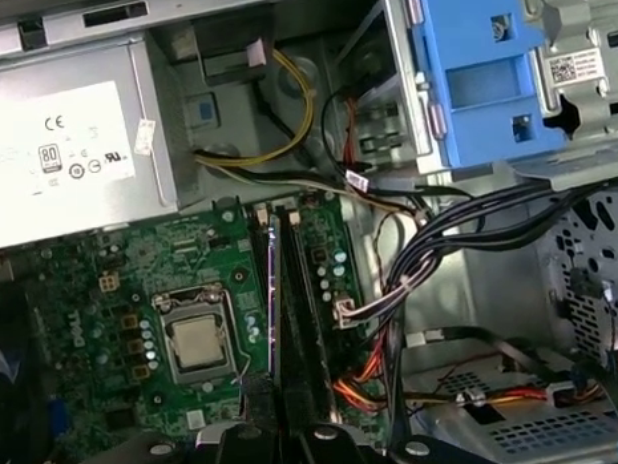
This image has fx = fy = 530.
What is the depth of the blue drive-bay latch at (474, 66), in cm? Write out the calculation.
Real span ≈ 4.2 cm
Opposite edges: (426, 77), (529, 55)
Apparent span = √((529 − 426)² + (77 − 55)²) = 105 px
Distance = focal length × real span / apparent span = 530 × 4.2 / 105 = 21.2 cm
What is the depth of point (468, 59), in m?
0.217
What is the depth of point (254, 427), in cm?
11.1
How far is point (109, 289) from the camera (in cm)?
36.1
